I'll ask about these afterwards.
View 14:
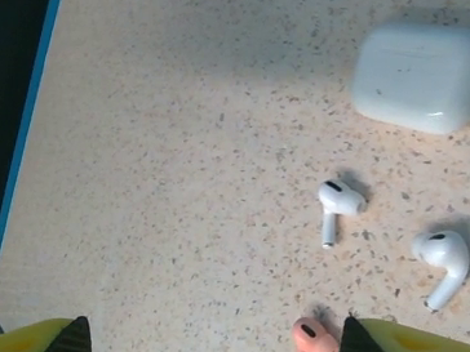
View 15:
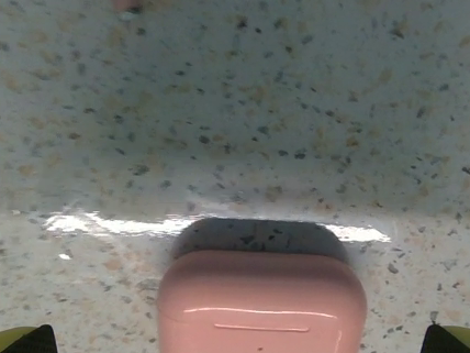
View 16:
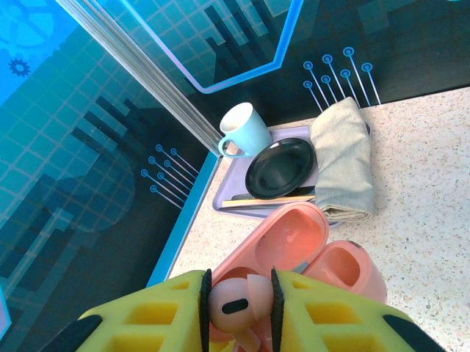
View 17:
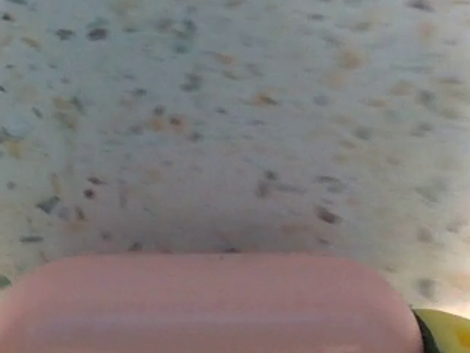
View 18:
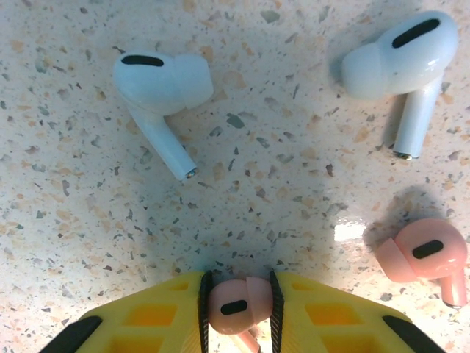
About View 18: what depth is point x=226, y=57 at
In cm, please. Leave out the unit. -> 7.2
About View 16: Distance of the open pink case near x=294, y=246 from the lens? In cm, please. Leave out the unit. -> 10.5
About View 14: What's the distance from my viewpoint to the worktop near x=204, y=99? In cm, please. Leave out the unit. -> 35.5
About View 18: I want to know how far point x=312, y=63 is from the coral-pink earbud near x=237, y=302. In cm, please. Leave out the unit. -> 6.8
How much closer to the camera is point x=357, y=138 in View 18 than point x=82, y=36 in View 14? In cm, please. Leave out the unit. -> 47.1
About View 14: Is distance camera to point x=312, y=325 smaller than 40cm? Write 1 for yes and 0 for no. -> 1
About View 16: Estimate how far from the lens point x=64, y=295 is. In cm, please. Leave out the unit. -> 52.4
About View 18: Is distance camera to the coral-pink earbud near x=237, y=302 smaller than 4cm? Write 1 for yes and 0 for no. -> 0
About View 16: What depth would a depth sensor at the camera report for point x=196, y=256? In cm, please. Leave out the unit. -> 59.1
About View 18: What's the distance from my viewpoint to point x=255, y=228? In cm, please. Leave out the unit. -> 8.7
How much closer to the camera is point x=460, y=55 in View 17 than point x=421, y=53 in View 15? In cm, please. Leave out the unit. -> 2.2
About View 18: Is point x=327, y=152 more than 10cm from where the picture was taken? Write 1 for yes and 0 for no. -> 0
